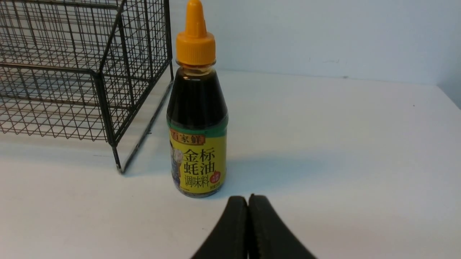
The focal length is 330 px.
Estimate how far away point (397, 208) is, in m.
0.366
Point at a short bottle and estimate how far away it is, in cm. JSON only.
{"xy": [197, 125], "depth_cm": 30.1}
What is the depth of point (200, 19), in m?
0.265
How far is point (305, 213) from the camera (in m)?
0.356
